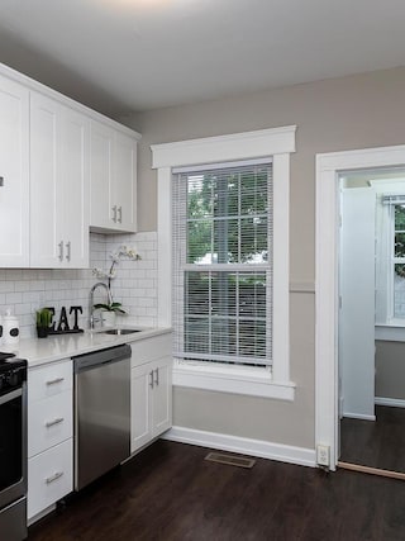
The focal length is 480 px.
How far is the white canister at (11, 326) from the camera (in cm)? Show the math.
Opposite edges: (10, 309), (11, 347)
Actual size ≈ 23.1 cm
Size in pixels = √((11 − 10)² + (347 − 309)²) = 38 px
Depth = focal length × actual size ÷ size in pixels = 480 × 23.1 ÷ 38 = 291.8 cm
